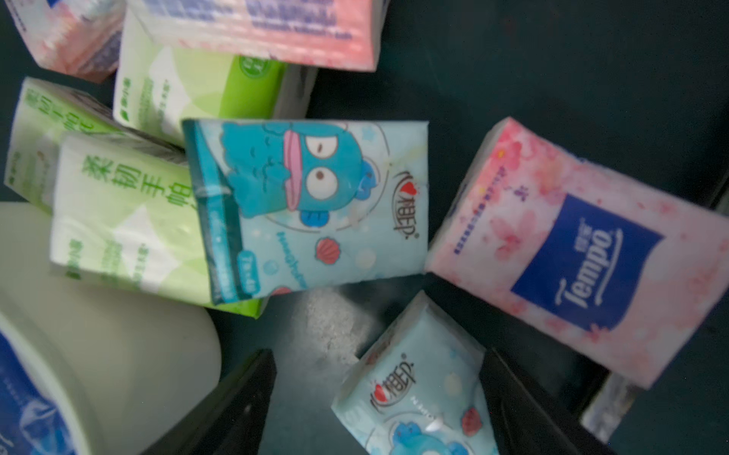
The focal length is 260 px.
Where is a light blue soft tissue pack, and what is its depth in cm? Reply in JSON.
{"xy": [312, 193], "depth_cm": 7.8}
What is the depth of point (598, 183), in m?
0.076
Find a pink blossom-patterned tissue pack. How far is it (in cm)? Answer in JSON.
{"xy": [596, 256], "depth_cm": 7.4}
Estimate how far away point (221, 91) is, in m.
0.096
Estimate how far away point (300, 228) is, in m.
0.079
